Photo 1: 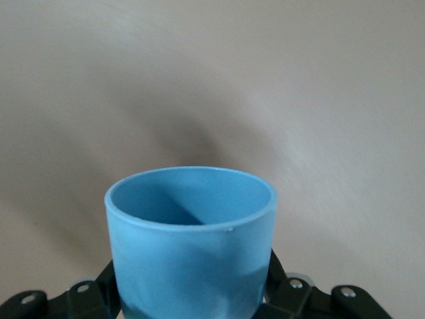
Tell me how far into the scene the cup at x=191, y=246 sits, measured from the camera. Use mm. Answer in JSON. {"answer_mm": 89}
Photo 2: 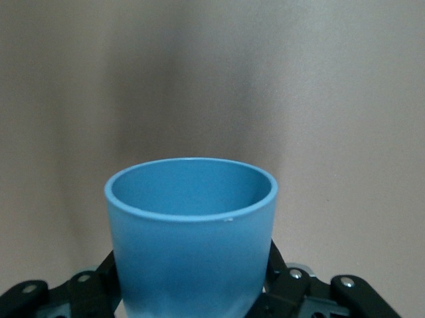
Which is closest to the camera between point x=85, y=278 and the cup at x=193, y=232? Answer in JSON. {"answer": "cup at x=193, y=232"}
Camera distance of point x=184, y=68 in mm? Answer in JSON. {"answer_mm": 231}
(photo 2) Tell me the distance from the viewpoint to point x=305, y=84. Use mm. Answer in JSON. {"answer_mm": 227}
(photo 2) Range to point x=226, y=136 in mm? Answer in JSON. {"answer_mm": 225}
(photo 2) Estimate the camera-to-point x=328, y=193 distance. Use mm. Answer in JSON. {"answer_mm": 217}
